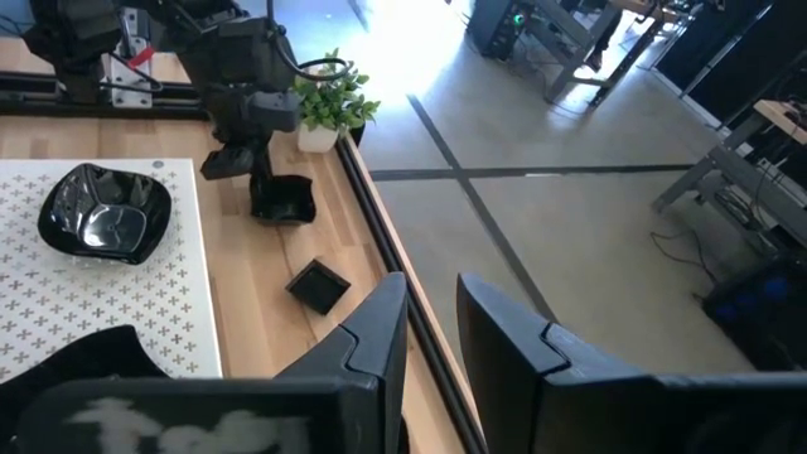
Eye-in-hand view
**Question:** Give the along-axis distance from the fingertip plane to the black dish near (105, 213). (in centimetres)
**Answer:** 21.3 cm forward.

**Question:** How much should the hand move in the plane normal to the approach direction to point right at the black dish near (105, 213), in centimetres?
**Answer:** You'd move 24.9 cm left and 5.1 cm down.

